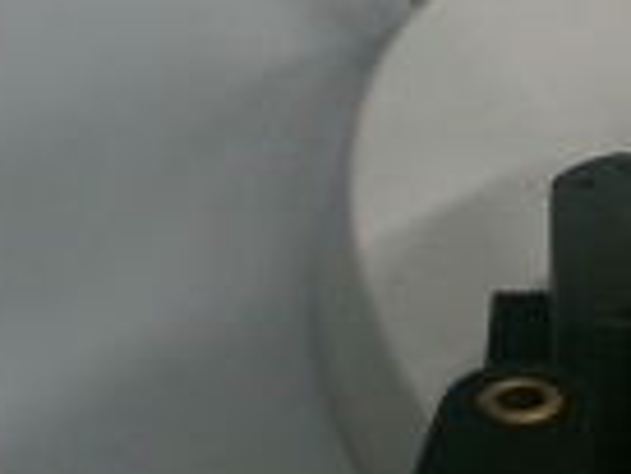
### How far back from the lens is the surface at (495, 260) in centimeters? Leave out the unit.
11.5

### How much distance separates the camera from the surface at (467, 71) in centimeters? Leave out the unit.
12.7

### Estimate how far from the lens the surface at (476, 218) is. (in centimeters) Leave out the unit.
11.7

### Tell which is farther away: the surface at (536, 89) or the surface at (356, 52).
surface at (356, 52)

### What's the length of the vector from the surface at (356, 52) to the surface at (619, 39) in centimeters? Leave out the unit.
4.7

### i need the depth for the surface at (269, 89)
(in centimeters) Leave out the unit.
15.9

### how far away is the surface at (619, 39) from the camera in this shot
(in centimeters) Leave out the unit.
13.3

